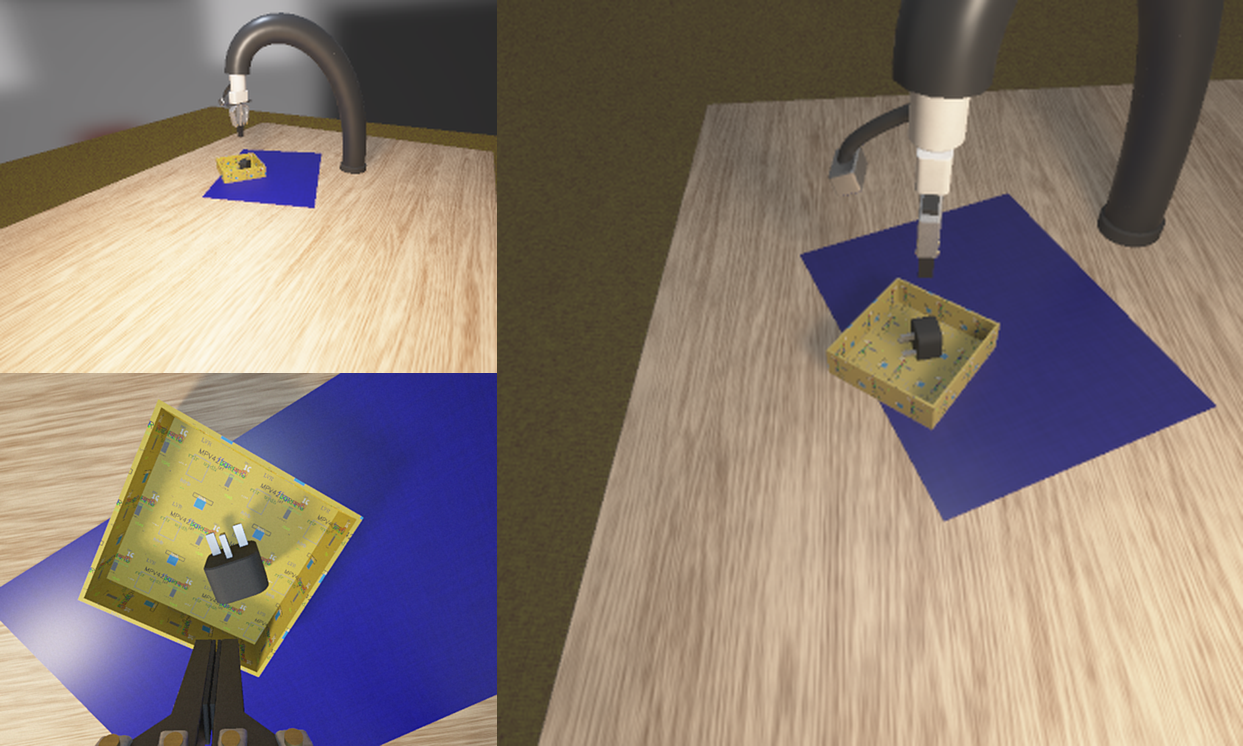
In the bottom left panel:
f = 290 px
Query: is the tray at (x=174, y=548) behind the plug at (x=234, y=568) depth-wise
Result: Yes
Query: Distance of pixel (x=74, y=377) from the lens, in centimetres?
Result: The camera is 20.2 centimetres from pixel (x=74, y=377).
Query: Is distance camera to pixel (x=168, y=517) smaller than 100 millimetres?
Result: No
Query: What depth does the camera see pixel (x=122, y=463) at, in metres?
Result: The depth is 0.221 metres.
